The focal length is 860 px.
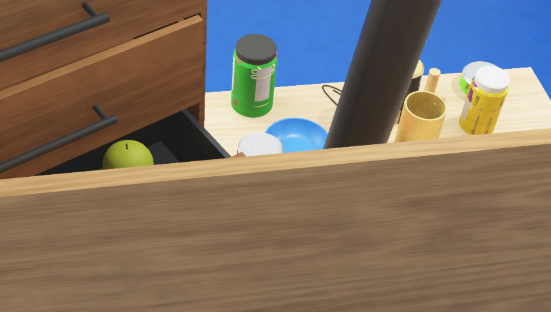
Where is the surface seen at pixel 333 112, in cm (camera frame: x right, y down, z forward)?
(10.7, -8.2, 160.7)

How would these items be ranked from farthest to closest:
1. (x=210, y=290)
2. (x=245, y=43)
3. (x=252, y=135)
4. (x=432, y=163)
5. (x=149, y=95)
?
(x=245, y=43), (x=252, y=135), (x=149, y=95), (x=210, y=290), (x=432, y=163)

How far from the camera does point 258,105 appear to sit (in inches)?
61.11

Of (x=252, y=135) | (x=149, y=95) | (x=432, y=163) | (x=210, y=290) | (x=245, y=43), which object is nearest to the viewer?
(x=432, y=163)

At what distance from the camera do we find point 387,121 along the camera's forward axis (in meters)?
1.124

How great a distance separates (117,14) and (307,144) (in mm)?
641

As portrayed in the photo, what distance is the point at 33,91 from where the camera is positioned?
3.122ft

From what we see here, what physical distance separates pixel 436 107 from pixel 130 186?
866 mm

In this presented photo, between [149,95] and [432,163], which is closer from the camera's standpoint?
[432,163]

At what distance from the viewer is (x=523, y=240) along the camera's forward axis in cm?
93.5

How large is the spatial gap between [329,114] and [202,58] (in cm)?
54.6

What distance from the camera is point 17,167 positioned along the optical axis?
1011 mm

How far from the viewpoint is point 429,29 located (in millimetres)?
1044

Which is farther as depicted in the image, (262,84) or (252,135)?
(262,84)

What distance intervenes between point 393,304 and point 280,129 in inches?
24.29

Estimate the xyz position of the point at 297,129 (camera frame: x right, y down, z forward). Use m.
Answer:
(0.039, -0.047, 1.551)

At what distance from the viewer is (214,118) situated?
157.1 cm

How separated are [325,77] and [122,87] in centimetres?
188.5

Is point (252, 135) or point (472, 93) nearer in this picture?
point (252, 135)

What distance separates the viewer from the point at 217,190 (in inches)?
30.43

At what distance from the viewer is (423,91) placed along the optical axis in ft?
4.897

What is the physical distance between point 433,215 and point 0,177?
50.0 centimetres

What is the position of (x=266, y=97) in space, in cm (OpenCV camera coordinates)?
(-1.6, -10.6, 154.7)
